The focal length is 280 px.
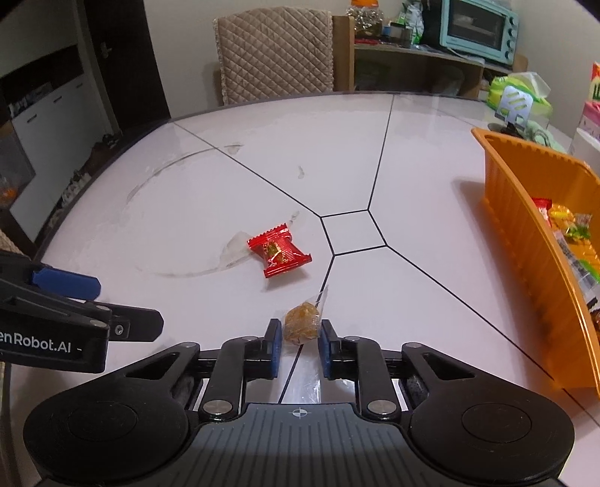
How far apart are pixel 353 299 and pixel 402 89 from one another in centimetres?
139.9

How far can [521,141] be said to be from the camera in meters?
0.217

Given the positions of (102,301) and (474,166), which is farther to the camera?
(474,166)

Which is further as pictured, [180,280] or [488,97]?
[488,97]

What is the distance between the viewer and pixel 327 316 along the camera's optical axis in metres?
0.183

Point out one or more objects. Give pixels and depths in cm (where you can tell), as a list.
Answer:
- clear wrapper [300, 323]
- toaster oven [479, 26]
- quilted chair [273, 56]: 83.7 cm

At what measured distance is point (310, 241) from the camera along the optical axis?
22.8 cm

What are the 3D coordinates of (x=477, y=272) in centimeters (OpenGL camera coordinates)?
(14.5, -1.1, -19.7)

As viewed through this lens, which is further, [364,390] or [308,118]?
[308,118]

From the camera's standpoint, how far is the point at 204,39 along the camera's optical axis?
894 millimetres

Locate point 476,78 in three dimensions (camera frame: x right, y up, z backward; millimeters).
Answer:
(741, 757, -819)

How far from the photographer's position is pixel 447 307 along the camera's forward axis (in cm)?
18.0

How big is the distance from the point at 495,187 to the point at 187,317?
29.2cm

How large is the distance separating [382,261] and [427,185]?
123mm

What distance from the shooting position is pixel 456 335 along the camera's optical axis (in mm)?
165

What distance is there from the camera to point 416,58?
1.034m

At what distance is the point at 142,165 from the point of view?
0.344 meters

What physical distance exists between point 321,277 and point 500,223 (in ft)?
0.612
